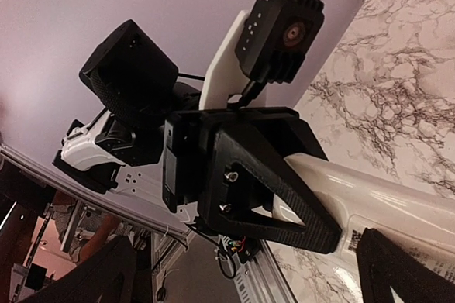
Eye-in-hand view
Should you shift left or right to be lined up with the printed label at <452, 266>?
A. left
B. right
B
